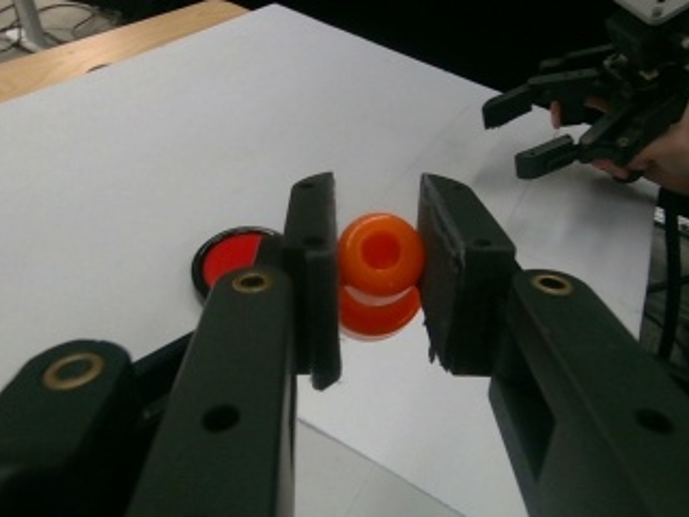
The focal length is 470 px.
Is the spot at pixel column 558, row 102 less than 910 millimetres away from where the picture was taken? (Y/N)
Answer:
Y
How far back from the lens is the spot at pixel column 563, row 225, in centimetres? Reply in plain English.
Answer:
The spot at pixel column 563, row 225 has a depth from the camera of 37.4 centimetres.
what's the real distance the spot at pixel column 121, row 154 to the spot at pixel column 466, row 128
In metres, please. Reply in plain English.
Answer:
The real-world distance between the spot at pixel column 121, row 154 and the spot at pixel column 466, row 128 is approximately 0.310 metres.
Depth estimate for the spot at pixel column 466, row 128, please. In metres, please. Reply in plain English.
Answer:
Looking through the camera, the spot at pixel column 466, row 128 is about 0.457 metres away.
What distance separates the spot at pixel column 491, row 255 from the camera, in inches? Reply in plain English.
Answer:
From the lens, the spot at pixel column 491, row 255 is about 3.2 inches away.
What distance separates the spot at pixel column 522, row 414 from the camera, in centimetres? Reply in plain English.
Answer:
The distance from the camera to the spot at pixel column 522, row 414 is 7.6 centimetres.
